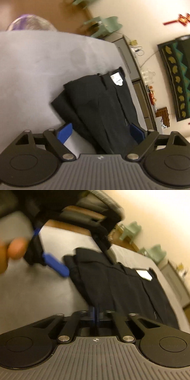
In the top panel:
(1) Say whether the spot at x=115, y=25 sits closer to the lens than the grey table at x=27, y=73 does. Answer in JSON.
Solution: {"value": false}
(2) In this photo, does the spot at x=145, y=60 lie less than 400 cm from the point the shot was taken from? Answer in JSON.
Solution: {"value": true}
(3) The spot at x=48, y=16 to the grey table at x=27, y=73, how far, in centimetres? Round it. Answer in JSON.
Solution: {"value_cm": 113}
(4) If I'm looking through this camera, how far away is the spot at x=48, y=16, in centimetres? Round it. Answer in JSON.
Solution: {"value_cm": 83}
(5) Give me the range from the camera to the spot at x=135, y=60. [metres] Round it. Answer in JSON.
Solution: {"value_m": 1.40}
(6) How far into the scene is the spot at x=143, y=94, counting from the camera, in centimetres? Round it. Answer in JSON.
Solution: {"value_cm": 143}
